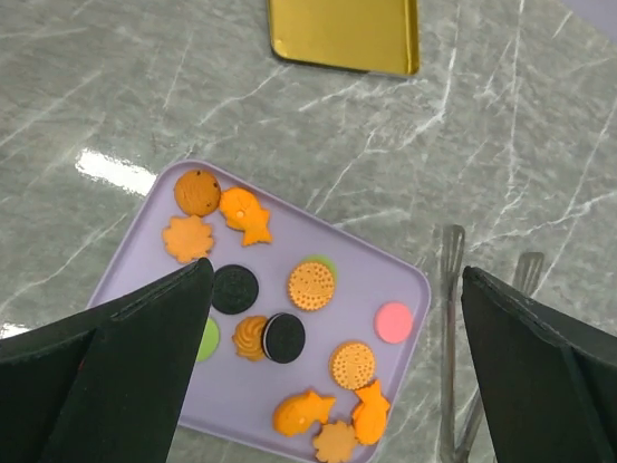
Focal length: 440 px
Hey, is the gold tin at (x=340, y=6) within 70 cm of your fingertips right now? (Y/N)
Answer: Y
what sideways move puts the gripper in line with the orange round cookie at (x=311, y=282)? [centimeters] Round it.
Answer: left 4 cm
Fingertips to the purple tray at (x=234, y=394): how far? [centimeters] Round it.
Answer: ~31 cm
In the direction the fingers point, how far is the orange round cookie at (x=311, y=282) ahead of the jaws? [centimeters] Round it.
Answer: ~14 cm
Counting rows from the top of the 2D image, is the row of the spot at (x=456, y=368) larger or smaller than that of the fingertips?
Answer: larger
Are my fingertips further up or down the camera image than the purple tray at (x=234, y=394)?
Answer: up
